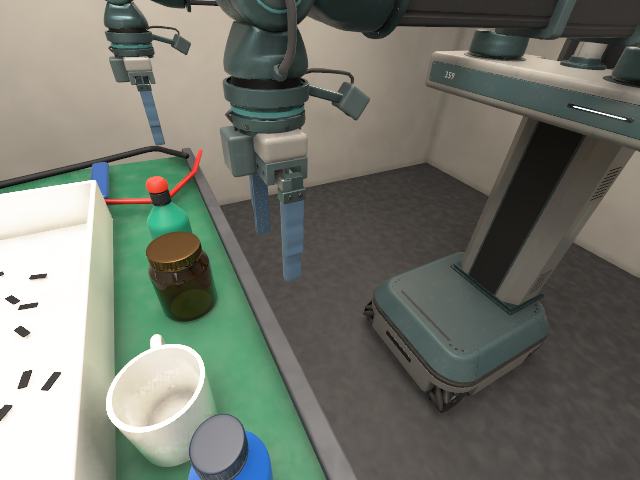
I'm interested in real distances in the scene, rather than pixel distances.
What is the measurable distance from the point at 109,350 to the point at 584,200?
1.120m

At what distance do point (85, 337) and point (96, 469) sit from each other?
12.0 centimetres

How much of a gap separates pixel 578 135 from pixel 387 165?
1844 millimetres

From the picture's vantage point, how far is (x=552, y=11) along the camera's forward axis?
1.051ft

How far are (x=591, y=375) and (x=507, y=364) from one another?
477 mm

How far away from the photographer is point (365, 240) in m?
1.846

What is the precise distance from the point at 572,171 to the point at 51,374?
114.8cm

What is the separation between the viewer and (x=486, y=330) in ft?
3.436

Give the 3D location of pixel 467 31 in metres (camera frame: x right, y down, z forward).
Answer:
(1.033, -1.460, 2.172)

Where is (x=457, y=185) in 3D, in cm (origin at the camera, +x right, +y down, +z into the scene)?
(109.6, -43.4, 247.2)

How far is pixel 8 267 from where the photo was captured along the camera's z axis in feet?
1.626

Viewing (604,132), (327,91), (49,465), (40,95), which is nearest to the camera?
(327,91)

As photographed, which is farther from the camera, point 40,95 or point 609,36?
point 40,95

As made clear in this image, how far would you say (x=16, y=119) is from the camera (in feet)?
4.527

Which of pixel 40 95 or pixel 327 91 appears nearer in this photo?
pixel 327 91

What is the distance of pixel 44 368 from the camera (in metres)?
0.367

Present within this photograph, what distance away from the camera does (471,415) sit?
42.39 inches

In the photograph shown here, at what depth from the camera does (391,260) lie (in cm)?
171.2

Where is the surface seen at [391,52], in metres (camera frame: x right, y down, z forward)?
(0.472, -1.238, 2.047)

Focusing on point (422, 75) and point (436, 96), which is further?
point (436, 96)

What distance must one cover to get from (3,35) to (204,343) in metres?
1.663

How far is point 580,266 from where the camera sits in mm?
1741

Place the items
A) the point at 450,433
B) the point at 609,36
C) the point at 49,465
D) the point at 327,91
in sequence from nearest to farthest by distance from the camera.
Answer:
the point at 327,91 < the point at 49,465 < the point at 609,36 < the point at 450,433
